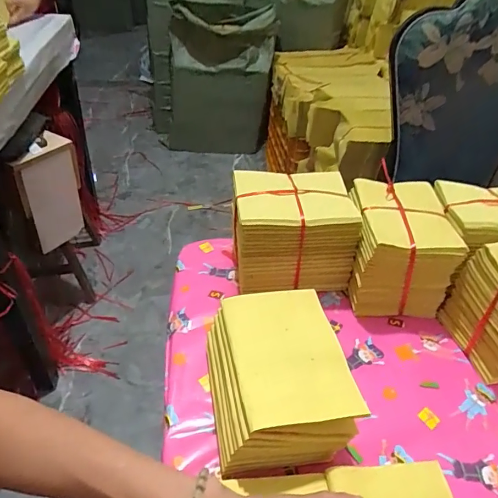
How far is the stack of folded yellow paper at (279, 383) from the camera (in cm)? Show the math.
Edges: (288, 290), (288, 466)
Actual size ≈ 19.3 cm
Size in the image = 466 - 290 = 176 px
Focal length ≈ 430 px
Distance = focal length · actual size / size in the image = 430 · 19.3 / 176 = 47.2 cm
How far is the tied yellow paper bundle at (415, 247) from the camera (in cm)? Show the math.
Edges: (409, 181), (410, 316)
Actual size ≈ 20.0 cm
Size in the image = √((410 - 409)² + (316 - 181)²) = 135 px
Distance = focal length · actual size / size in the image = 430 · 20.0 / 135 = 63.7 cm
